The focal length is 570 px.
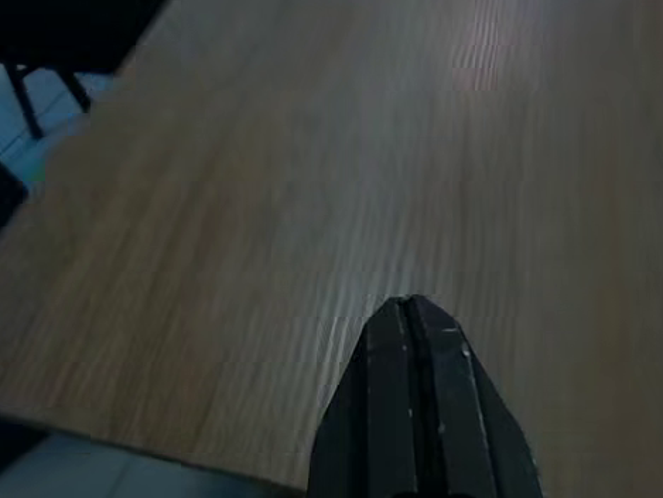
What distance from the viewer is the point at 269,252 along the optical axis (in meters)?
0.19

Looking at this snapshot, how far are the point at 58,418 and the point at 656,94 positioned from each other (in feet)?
0.82

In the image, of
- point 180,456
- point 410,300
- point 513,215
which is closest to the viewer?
point 410,300

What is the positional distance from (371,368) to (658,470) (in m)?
0.11

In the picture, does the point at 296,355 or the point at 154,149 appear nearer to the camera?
the point at 296,355

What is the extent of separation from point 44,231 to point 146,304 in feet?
0.15

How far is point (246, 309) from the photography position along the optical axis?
0.18 m

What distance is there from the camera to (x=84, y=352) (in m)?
0.17

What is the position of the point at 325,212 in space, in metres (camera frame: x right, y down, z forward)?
(-0.001, -0.012, 0.198)

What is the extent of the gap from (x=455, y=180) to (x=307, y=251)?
2.43 inches

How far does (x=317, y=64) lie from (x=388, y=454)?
20.4 cm

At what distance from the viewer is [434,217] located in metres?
0.20

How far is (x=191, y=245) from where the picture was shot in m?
0.19

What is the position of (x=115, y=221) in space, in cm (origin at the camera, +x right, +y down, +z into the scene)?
(-7.1, -0.9, 19.5)

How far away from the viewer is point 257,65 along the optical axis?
241mm

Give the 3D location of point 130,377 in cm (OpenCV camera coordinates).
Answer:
(-5.6, 3.6, 16.5)

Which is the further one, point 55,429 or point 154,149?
point 154,149

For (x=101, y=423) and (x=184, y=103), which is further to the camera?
(x=184, y=103)

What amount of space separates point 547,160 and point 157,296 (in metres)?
0.15

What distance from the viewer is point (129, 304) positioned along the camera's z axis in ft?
0.58

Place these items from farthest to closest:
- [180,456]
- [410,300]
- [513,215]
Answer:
[513,215]
[180,456]
[410,300]

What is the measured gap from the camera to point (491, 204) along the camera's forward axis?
0.20m

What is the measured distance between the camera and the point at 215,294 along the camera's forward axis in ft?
0.59
